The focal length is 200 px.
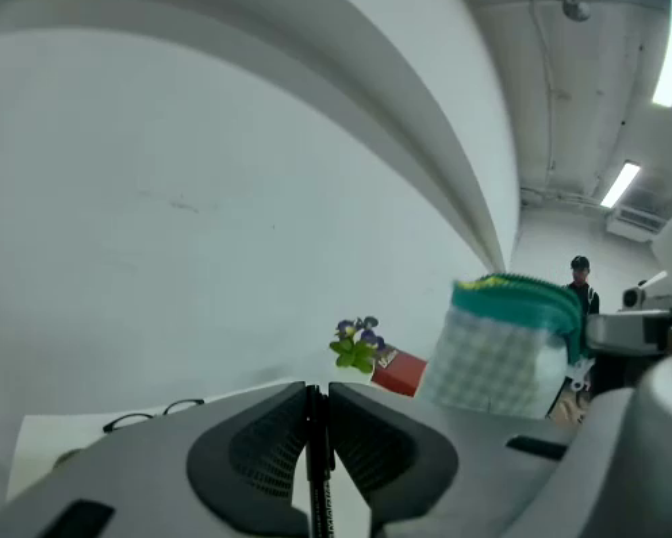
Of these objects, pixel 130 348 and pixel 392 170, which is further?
pixel 392 170

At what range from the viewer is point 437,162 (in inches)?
30.65

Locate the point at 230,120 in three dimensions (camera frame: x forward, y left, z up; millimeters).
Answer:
(304, 185, 276)

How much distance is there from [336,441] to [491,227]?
1.70 m

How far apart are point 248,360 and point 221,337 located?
9.1 cm

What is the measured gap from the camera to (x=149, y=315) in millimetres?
270

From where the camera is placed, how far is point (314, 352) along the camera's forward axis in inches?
21.60

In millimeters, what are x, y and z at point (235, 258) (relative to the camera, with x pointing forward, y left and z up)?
(367, 192, 22)

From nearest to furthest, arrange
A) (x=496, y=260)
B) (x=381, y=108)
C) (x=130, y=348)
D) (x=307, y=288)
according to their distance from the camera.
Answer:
(x=130, y=348), (x=307, y=288), (x=381, y=108), (x=496, y=260)

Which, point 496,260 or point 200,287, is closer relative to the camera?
point 200,287

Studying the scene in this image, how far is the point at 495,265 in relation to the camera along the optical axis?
2636mm

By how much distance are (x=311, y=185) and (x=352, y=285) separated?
1.004 ft

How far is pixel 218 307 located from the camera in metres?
0.36

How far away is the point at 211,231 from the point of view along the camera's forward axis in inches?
12.90

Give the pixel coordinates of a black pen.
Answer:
(321,480)

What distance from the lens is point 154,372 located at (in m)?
0.28

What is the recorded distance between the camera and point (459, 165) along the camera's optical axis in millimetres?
736

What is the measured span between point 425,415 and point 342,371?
0.32 m
